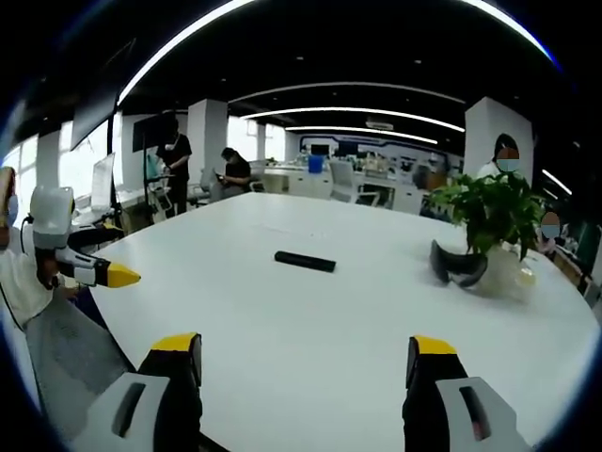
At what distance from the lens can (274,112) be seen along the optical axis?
4.23 meters

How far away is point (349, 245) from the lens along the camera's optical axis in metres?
0.59

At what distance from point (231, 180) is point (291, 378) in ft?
8.77

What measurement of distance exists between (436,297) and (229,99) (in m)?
4.77

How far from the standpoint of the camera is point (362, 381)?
0.656ft

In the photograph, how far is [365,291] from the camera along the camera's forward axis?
1.251 ft

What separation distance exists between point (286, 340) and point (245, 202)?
3.002 ft

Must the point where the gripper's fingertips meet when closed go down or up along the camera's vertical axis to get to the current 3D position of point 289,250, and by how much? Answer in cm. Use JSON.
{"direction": "up", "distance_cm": 3.5}

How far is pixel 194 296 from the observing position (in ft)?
1.11

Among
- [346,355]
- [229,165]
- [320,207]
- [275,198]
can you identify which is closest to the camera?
[346,355]

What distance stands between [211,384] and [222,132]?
4.46 metres

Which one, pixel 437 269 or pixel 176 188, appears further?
pixel 176 188

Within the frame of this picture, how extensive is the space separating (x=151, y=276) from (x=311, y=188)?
2585mm

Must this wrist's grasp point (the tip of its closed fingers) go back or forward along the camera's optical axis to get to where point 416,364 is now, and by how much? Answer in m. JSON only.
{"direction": "back", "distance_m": 0.059}

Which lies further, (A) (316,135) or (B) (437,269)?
(A) (316,135)

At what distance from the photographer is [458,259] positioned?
1.350 ft

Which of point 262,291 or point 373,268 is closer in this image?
point 262,291

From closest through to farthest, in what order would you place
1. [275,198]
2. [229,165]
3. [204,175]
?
[275,198], [229,165], [204,175]

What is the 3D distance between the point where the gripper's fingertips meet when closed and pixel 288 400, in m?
0.14

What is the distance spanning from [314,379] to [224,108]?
4.67 metres

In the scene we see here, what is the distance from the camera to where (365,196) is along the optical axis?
213.9cm

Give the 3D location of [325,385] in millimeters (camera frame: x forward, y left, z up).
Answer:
(199, -29, -177)

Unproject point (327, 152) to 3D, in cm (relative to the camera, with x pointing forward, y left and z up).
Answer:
(474.5, -64.6, 234.0)

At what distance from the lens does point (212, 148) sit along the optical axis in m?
3.40

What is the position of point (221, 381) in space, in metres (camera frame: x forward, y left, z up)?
(0.190, 0.102, -0.175)

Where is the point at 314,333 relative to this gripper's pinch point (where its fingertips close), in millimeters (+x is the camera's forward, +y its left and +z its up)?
(154, -7, -85)

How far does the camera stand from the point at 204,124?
3.06 metres
